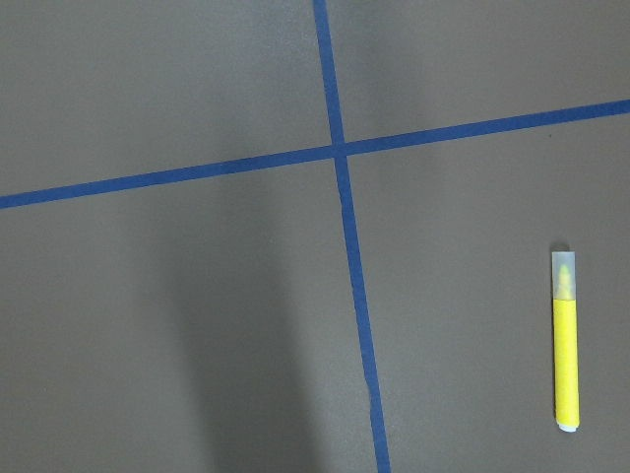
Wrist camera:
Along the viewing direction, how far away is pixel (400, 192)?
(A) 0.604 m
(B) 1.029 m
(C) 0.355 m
C
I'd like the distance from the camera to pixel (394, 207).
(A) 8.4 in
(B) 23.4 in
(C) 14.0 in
C
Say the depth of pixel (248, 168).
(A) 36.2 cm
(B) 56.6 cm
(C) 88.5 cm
A
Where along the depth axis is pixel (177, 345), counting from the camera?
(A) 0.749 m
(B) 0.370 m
B
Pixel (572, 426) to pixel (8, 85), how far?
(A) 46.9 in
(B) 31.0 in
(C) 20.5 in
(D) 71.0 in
C
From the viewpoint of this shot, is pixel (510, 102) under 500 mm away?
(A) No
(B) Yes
B
